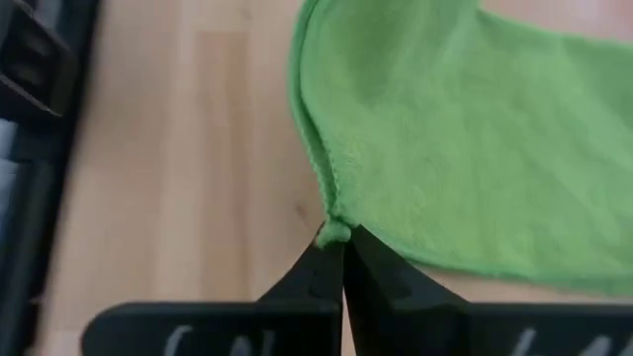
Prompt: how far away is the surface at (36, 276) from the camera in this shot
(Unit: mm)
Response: Roughly 155 mm.

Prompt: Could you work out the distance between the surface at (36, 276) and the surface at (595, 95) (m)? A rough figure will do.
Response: Around 0.38 m.

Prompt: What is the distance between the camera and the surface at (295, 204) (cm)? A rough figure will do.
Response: 18 cm, roughly.

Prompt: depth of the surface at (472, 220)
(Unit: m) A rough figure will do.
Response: 0.20 m.

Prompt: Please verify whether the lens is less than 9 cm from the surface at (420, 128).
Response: No

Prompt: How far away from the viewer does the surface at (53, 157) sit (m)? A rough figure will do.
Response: Somewhere near 0.17 m.

